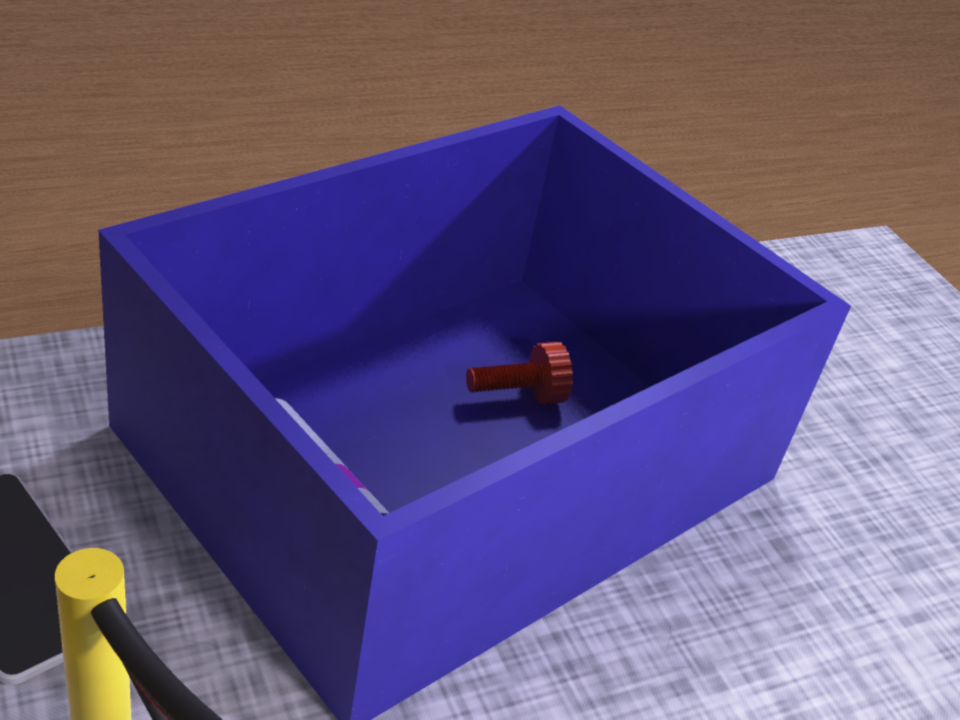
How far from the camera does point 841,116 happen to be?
301.5 cm

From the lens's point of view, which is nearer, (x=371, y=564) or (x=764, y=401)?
(x=371, y=564)

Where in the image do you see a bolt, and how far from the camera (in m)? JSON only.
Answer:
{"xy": [536, 374], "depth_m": 0.925}

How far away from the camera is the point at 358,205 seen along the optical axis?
873 millimetres

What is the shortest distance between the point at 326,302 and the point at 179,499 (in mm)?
200

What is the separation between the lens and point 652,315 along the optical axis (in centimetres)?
95.4

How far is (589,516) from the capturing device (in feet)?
2.429

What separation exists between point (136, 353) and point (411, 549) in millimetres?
259

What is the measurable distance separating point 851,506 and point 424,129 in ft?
6.136

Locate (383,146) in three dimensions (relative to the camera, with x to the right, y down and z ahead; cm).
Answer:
(-20.6, -45.5, 254.9)

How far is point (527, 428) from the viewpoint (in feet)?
3.020

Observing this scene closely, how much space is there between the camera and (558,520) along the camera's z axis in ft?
2.344

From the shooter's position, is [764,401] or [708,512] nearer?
[764,401]

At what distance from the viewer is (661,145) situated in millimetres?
2748

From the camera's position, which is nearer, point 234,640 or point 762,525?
point 234,640

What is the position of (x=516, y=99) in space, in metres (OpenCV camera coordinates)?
(0.086, -0.612, 2.809)

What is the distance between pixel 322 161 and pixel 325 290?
161.4 cm

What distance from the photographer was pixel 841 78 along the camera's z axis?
3.194 metres
